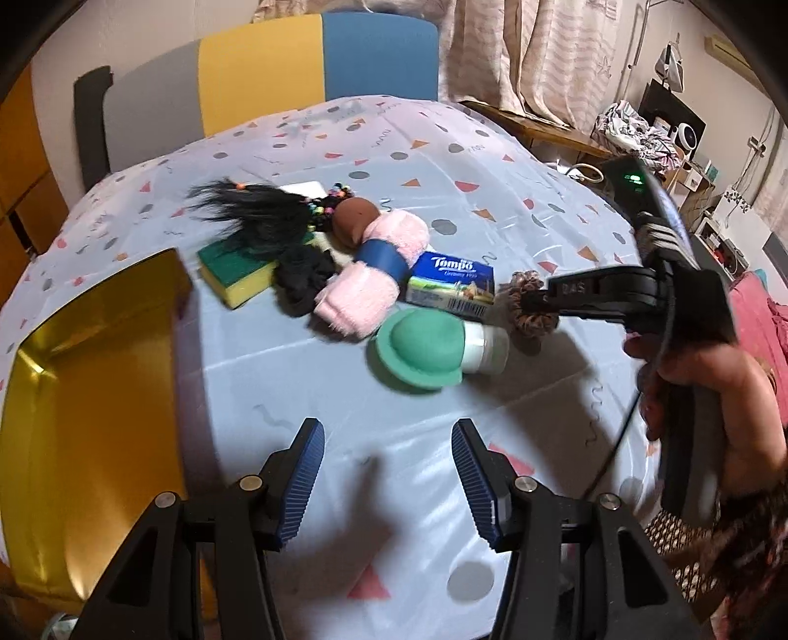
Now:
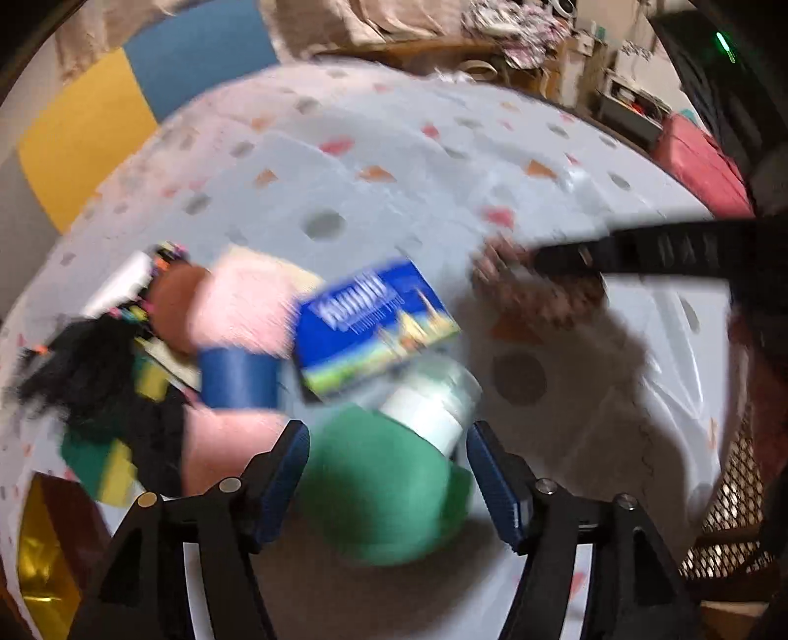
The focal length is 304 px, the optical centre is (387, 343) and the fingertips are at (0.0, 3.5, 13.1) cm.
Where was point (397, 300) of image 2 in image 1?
[474, 276]
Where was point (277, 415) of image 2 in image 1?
[395, 287]
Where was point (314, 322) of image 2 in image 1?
[428, 261]
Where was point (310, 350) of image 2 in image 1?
[421, 270]
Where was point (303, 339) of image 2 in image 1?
[419, 264]
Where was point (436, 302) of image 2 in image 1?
[492, 287]
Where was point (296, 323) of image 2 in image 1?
[420, 256]
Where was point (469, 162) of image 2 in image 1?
[544, 231]
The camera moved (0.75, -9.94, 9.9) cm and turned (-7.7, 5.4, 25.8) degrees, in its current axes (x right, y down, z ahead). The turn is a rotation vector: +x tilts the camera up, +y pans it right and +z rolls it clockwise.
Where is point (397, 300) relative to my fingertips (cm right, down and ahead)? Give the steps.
In image 1: (474, 276)
Lens distortion: too large to triangulate
Estimated depth ≈ 14.6 cm
Right of the camera = (x - centre x) * depth / focal length = (397 - 387) * 14.6 / 304 = 0.5 cm
Down from the camera = (y - centre y) * depth / focal length = (300 - 343) * 14.6 / 304 = -2.1 cm
Offset = (right, down, depth) - fingertips = (0.5, -2.1, 14.6) - (0.0, 3.5, 13.1) = (0.5, -5.6, 1.5) cm
Between the fingers? no
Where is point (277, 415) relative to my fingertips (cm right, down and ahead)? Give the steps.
In image 1: (395, 287)
Lens distortion: small
Corrected for the turn = (395, 287) rotated by (7.7, -5.4, -25.8) degrees = (331, 253)
Shift in y = 253 - 415 = -162 px
Pixels from centre = 253 - 343 = -90 px
Depth = (focal length * move down - pixels from centre * move ahead) / shift = (304 * (-9.94) - (-90) * 9.9) / (-162) = (-3021.76 - (-891)) / (-162) = -2130.76 / (-162) = 13.2 cm
Right of the camera ≈ -5.1 cm
Down from the camera ≈ 3.3 cm
Offset = (right, down, depth) - fingertips = (-5.1, 3.3, 13.2) - (0.0, 3.5, 13.1) = (-5.1, -0.2, 0.1) cm
Between the fingers? no
